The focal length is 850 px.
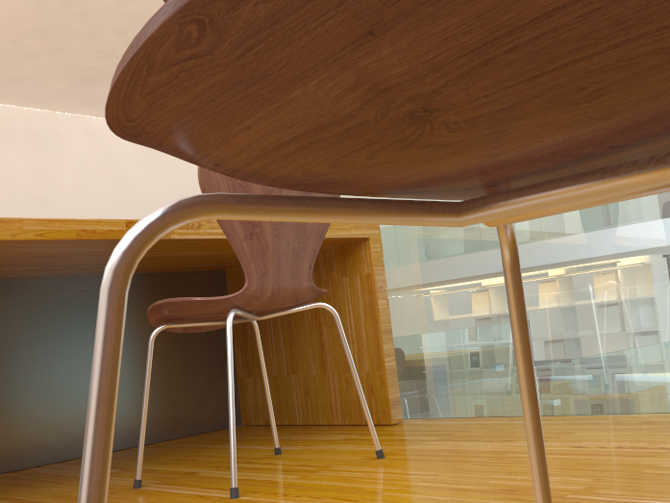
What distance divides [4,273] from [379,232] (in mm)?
1076

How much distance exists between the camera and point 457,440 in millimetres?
2023

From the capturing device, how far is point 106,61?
25.2 feet

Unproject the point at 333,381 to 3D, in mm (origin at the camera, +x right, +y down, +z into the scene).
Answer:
(-6, 408, 2662)

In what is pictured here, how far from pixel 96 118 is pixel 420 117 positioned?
9.28 metres

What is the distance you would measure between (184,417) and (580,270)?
4.59 feet

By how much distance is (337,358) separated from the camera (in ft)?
8.68

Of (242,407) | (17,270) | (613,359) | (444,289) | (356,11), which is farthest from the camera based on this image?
(242,407)

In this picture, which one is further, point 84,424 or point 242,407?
point 242,407

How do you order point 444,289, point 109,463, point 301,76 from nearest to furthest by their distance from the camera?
point 301,76, point 109,463, point 444,289

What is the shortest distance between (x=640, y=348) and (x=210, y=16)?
2051mm

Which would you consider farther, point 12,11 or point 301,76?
point 12,11

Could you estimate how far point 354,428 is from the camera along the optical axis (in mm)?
2529

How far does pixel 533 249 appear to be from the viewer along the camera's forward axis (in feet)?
7.57

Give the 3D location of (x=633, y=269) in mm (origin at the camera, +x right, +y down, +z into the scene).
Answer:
(748, 46, 2126)

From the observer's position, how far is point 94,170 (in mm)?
8991

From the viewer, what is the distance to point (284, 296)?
183cm

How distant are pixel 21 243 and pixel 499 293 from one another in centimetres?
126

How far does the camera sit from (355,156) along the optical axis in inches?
12.4

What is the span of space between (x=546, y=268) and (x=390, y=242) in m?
0.53

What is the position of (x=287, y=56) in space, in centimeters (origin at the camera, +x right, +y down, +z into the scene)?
(-1, -6, 25)

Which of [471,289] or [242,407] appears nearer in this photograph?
[471,289]

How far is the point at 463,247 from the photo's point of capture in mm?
2458
